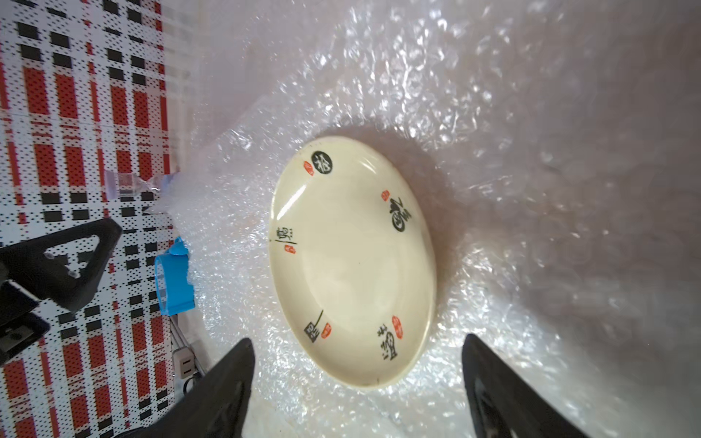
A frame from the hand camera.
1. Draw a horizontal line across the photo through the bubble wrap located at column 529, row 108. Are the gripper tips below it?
Yes
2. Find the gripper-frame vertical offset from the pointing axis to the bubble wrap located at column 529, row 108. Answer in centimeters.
8.0 cm up
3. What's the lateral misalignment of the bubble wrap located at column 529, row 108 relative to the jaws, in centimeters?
7.1 cm right
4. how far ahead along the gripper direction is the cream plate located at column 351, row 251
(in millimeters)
Roughly 79 mm
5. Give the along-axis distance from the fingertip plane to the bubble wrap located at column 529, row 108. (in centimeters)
Roughly 4.5 cm
